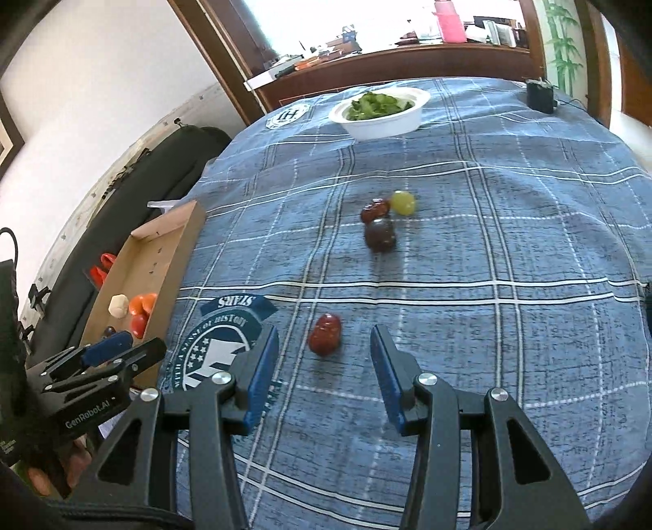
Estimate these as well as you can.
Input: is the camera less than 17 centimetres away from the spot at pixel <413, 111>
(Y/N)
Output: N
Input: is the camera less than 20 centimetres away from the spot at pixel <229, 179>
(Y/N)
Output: N
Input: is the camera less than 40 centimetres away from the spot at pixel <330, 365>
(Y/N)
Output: Y
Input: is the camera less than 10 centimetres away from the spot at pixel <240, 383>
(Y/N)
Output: Y
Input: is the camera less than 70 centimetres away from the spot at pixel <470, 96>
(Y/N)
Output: Y
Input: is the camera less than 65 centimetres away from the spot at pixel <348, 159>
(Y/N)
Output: Y
